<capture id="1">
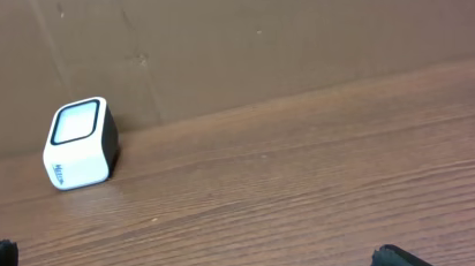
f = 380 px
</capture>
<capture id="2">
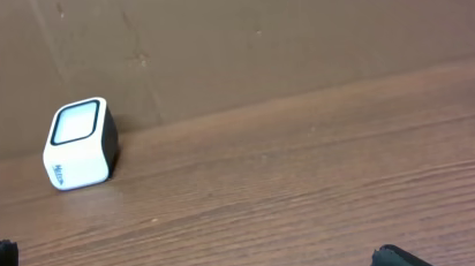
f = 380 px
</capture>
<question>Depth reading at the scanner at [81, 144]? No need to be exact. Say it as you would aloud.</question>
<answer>fifty-three centimetres</answer>
